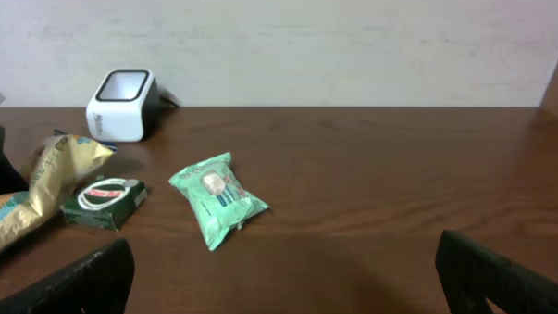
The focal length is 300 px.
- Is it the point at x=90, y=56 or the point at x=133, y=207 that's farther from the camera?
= point at x=90, y=56
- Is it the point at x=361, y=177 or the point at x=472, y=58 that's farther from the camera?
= point at x=472, y=58
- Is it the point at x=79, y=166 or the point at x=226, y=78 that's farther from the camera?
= point at x=226, y=78
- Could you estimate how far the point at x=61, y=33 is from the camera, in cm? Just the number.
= 53.1
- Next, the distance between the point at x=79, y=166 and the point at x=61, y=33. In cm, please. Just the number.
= 32.9
